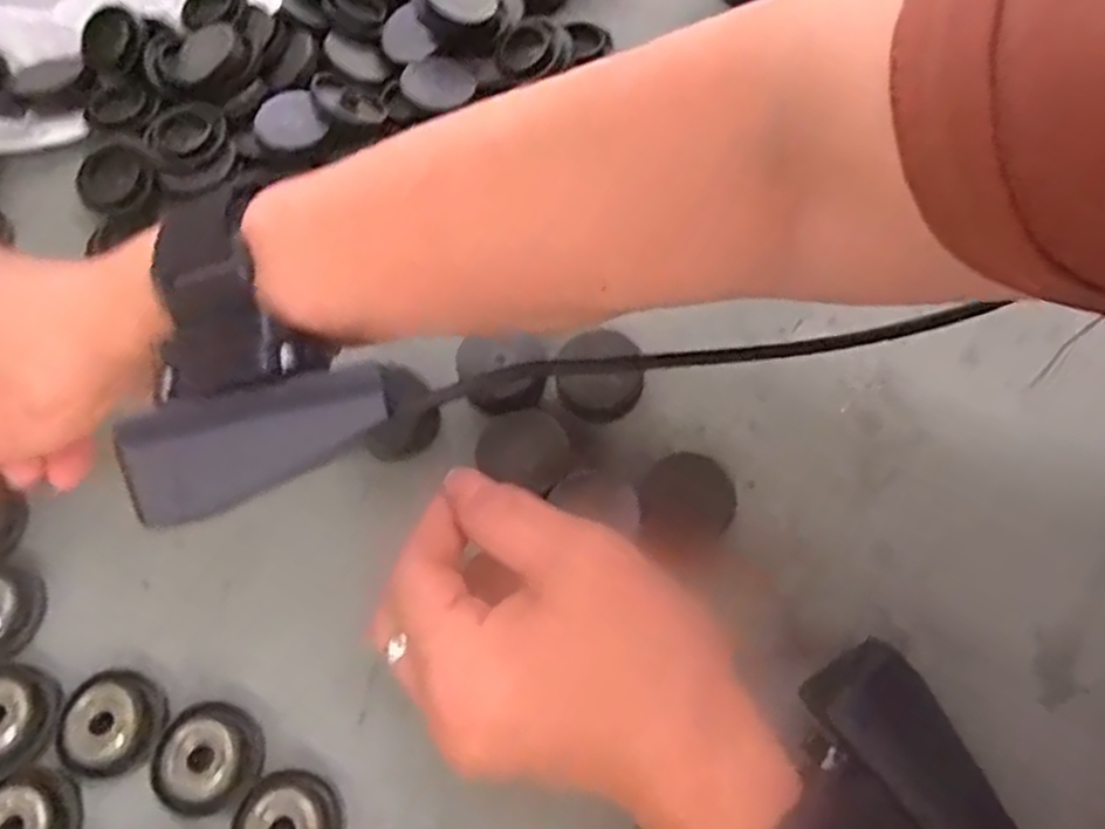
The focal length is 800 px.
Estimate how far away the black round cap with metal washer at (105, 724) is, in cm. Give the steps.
Opposite edges: (57, 725), (165, 724)
Real size ≈ 3.4 cm
Size in pixels = √((165 − 57)² + (725 − 724)²) = 108 px
Depth = focal length × real size / size in pixels = 800 × 3.4 / 108 = 25.2 cm
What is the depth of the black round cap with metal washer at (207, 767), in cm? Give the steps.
Opposite edges: (205, 702), (204, 817)
Real size ≈ 3.5 cm
Size in pixels = √((205 − 204)² + (817 − 702)²) = 115 px
Depth = focal length × real size / size in pixels = 800 × 3.5 / 115 = 24.3 cm
